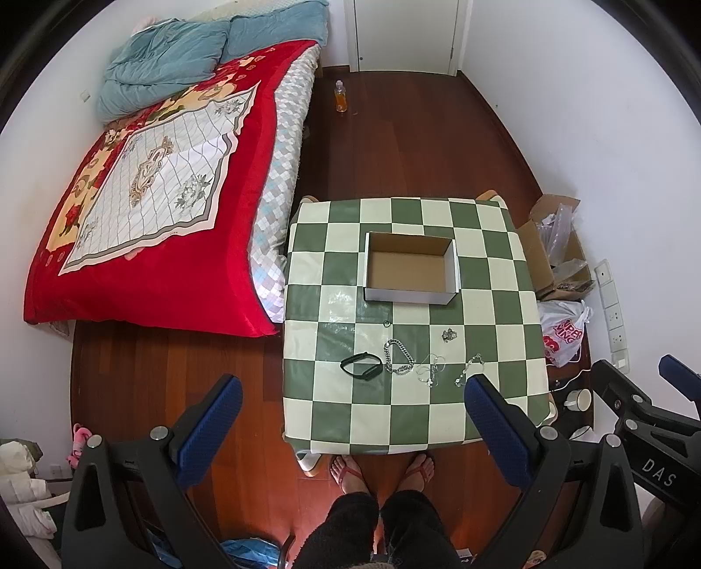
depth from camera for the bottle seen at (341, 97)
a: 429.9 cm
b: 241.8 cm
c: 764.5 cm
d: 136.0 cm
d
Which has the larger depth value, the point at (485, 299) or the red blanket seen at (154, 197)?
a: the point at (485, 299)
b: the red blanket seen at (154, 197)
b
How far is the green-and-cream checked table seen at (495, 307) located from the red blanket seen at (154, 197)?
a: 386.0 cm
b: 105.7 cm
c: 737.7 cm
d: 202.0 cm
b
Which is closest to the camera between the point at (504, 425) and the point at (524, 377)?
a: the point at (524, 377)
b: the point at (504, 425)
b
